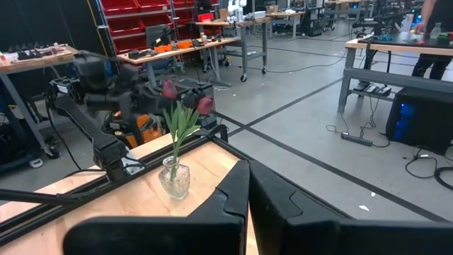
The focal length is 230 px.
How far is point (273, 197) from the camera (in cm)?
6.9
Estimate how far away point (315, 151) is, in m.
2.208
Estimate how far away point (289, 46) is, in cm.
617.1
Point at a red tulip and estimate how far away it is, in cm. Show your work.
Position in the image: (207, 101)
Opposite edges: (201, 114), (209, 96)
Apparent size = sqrt((209 - 201)**2 + (114 - 96)**2) = 20 px
Actual size ~ 4.4 cm
Depth = focal length * actual size / apparent size = 230 * 4.4 / 20 = 50.6 cm
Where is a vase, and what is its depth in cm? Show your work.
Position in the image: (175, 173)
Opposite edges: (159, 172), (189, 182)
Apparent size = sqrt((189 - 159)**2 + (182 - 172)**2) = 32 px
Actual size ~ 9.2 cm
Depth = focal length * actual size / apparent size = 230 * 9.2 / 32 = 66.1 cm
